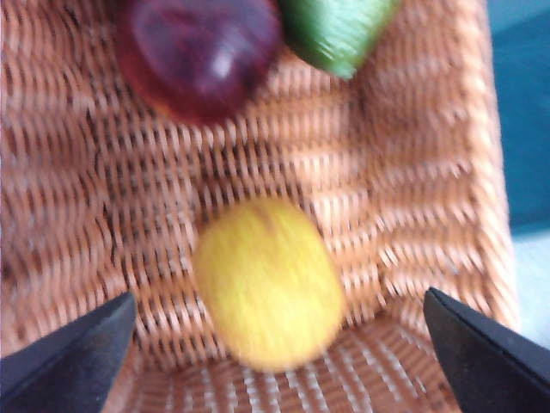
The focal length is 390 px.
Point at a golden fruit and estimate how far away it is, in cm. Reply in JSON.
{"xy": [267, 283], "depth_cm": 14.9}
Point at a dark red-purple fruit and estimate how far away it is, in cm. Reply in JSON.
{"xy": [200, 52], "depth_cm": 13.0}
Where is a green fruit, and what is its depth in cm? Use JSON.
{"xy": [337, 30], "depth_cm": 15.1}
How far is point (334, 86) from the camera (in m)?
0.20
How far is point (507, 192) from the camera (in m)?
0.23
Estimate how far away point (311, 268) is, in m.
0.15
